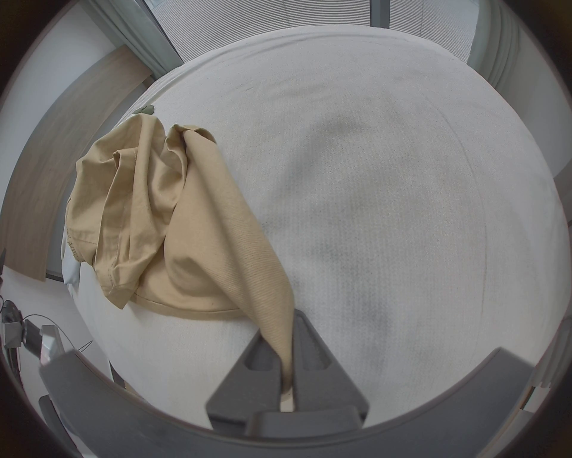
(1) what is distance between pixel <410, 244> and pixel <315, 261>
Measure in inches. Digits only.
Solution: 2.5
(2) Based on this photo, what's the distance between pixel <211, 129> and pixel <351, 187>, in inches? Digits only.
Solution: 7.3
(3) Find which of pixel <351, 187> and pixel <254, 96> lies farther from the camera.
Solution: pixel <254, 96>
(4) Depth to pixel <384, 312>, please. Measure in inches. Digits only.
Solution: 2.9
(5) Which object has the greater depth, pixel <211, 129> or pixel <315, 261>?
Solution: pixel <211, 129>
(6) how far away is pixel <410, 244> from the camera in this shot
Measure in inches. Digits only.
Solution: 3.2
(7) From pixel <384, 312>, how far is pixel <359, 357>, in inches? Digits only.
Solution: 1.2
(8) What depth does the camera see pixel <359, 357> at, in inches? Digits only.
Solution: 2.8
